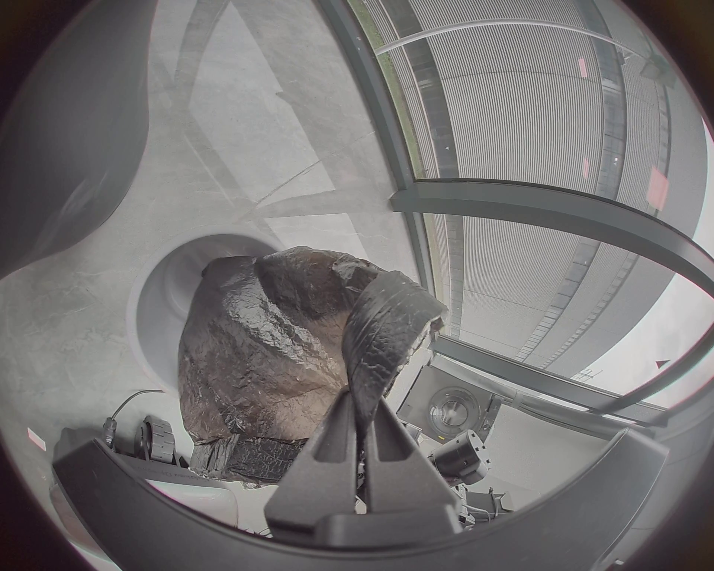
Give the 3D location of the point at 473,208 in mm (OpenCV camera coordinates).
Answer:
(400, -271, 569)

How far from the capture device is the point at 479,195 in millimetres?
547

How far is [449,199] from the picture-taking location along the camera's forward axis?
0.602 meters

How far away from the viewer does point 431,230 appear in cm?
93.7

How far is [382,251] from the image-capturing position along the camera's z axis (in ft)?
2.631

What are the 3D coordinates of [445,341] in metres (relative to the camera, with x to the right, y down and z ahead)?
(0.850, 0.519, 1.698)

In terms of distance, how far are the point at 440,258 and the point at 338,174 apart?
2.492 ft

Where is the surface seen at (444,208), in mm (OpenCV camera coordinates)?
(324, -289, 640)

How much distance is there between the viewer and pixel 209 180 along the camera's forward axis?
0.975 feet

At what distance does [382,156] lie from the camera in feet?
2.162

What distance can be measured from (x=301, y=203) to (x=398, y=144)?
1.606ft

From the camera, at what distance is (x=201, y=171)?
0.279m

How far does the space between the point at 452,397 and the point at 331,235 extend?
180.0 cm

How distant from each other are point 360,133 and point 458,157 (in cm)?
37.0

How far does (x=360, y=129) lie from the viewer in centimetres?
54.6

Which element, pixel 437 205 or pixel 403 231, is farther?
pixel 403 231

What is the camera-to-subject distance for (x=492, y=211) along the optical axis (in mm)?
529

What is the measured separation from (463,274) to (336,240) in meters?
0.800

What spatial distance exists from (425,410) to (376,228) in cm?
170.9

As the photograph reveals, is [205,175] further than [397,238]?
No

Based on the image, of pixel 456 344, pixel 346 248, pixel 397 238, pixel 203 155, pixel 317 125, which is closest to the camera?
pixel 203 155

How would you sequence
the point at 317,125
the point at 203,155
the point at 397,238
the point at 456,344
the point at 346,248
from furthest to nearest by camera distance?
the point at 456,344 > the point at 397,238 > the point at 346,248 > the point at 317,125 > the point at 203,155

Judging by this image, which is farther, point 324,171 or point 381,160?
point 381,160
